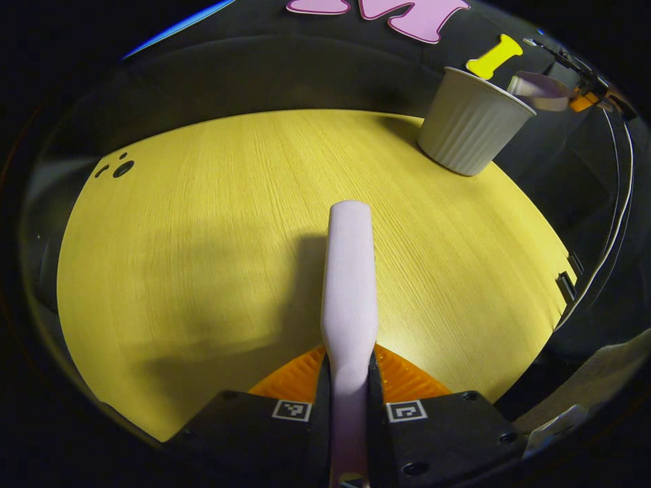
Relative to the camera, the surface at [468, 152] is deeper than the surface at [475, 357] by 12.1 cm.
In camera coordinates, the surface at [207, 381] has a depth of 13.9 cm.
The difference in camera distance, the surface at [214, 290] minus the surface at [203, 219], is -3.7 cm.
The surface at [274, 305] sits 18.8 cm from the camera.
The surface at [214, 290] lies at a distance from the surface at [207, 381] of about 10.1 cm.
